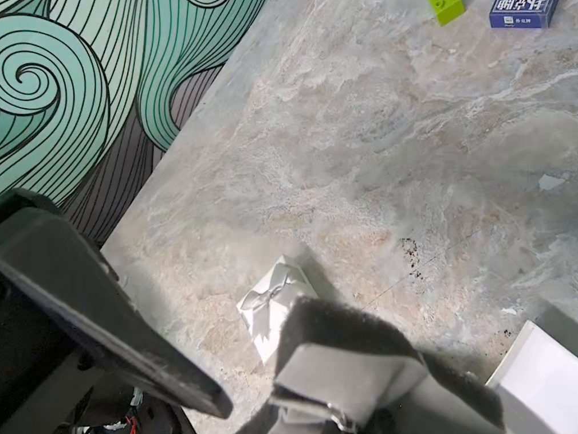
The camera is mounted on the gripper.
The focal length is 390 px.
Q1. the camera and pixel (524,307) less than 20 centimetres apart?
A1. no

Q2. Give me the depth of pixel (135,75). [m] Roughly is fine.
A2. 0.68 metres

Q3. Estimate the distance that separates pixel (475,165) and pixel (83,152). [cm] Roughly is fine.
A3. 60 centimetres

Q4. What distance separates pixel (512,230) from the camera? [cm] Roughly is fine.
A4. 32 centimetres

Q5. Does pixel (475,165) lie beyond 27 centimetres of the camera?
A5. yes

